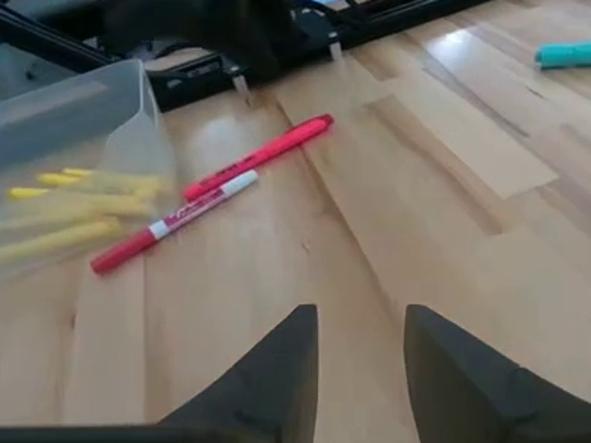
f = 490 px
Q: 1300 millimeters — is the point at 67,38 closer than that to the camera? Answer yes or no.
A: Yes.
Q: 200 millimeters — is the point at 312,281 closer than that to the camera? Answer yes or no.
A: No.
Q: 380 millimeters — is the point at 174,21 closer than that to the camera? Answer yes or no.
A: Yes.
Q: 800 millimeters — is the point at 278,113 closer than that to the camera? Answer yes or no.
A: Yes.
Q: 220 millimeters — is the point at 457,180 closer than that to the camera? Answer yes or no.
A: No.
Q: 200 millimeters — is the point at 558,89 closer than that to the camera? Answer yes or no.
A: No.
